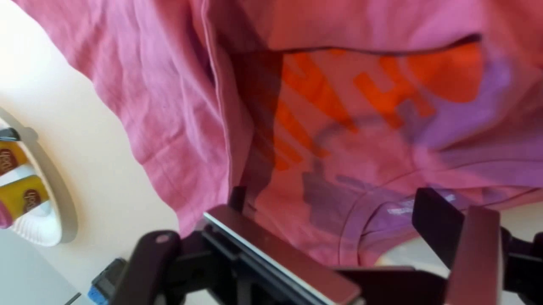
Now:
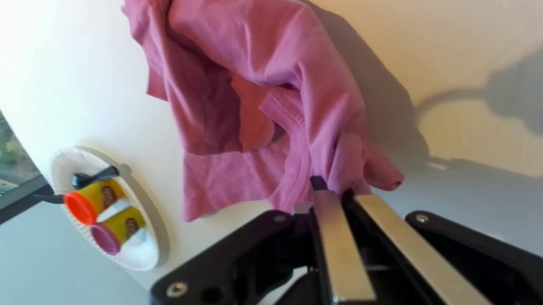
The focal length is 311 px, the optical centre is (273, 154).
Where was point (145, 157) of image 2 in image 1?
[54, 126]
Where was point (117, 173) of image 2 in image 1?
[17, 136]
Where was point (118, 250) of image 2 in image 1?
[9, 224]
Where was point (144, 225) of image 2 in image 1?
[48, 199]
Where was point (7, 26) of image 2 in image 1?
out of view
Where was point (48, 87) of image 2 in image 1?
out of view
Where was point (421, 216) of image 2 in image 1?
on the gripper
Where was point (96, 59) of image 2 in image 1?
out of view
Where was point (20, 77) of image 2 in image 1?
out of view
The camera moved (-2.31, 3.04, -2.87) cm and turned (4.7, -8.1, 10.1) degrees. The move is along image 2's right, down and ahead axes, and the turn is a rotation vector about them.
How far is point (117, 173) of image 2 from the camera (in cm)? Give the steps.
In image 1: (17, 136)
Lens distortion: small
Corrected for the turn = (17, 136) rotated by (-4.7, 8.1, -10.1) degrees = (85, 199)
Shift in x = 85 - 117 = -32 px
Pixels from centre = 85 - 273 = -188 px
Depth = (focal length * move right - pixels from centre * move ahead) / shift = (311 * (-2.31) - (-188) * (-2.87)) / (-32) = (-718.41 - 539.56) / (-32) = -1257.97 / (-32) = 39.3 cm
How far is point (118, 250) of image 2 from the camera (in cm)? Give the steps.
In image 1: (9, 224)
Lens distortion: small
Corrected for the turn = (9, 224) rotated by (-4.7, 8.1, -10.1) degrees = (88, 282)
Shift in y = 282 - 250 = 32 px
Pixels from centre = 282 - 154 = 128 px
Depth = (focal length * move down - pixels from centre * move ahead) / shift = (311 * 3.04 - 128 * (-2.87)) / 32 = (945.44 - (-367.36)) / 32 = 1312.8 / 32 = 41.0 cm
